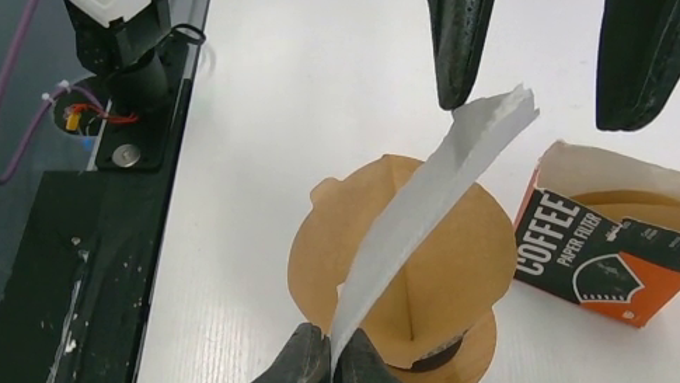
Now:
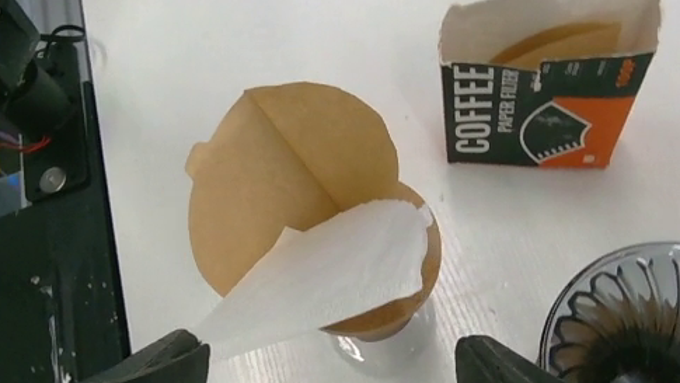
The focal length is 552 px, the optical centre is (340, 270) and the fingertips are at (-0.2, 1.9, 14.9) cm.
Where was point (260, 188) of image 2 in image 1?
[362, 240]
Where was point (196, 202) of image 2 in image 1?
[307, 229]
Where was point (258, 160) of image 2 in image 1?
[371, 216]
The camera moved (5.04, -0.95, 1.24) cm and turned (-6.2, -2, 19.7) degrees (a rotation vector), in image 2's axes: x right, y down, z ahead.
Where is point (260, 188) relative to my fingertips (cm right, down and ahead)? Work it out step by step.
Same point in image 1: (362, 240)
Lens distortion: small
Without the rotation = (362, 240) rotated by (6.2, 2, -19.7) degrees = (360, 171)
Parallax in x = 360 - 260 = 100 px
Pixels from centre = 360 - 340 = 20 px
Depth = (focal length * move right - pixels from centre * move ahead) / parallax = (552 * 5.04 - 20 * 1.24) / 100 = (2782.08 - 24.8) / 100 = 2757.28 / 100 = 27.6 cm
Right of the camera = (x - centre x) * depth / focal length = (260 - 340) * 27.6 / 552 = -4.0 cm
Down from the camera = (y - centre y) * depth / focal length = (188 - 270) * 27.6 / 552 = -4.1 cm
Offset = (right, down, depth) - fingertips = (-4.0, -4.1, 27.6) - (-0.2, 1.9, 14.9) = (-3.8, -6.0, 12.7) cm
If I closed now, would that point be between the fingertips? no
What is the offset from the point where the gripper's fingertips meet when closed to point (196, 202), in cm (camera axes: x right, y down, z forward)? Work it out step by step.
Same point in image 1: (307, 229)
Lens distortion: small
Without the rotation = (307, 229) rotated by (6.2, 2, -19.7) degrees = (303, 180)
Parallax in x = 303 - 196 = 107 px
Pixels from centre = 303 - 340 = -37 px
Depth = (focal length * move right - pixels from centre * move ahead) / parallax = (552 * 5.04 - (-37) * 1.24) / 107 = (2782.08 - (-45.88)) / 107 = 2827.96 / 107 = 26.4 cm
Right of the camera = (x - centre x) * depth / focal length = (196 - 340) * 26.4 / 552 = -6.9 cm
Down from the camera = (y - centre y) * depth / focal length = (202 - 270) * 26.4 / 552 = -3.3 cm
Offset = (right, down, depth) - fingertips = (-6.9, -3.3, 26.4) - (-0.2, 1.9, 14.9) = (-6.7, -5.2, 11.5) cm
If I closed now, would that point be between the fingertips? no
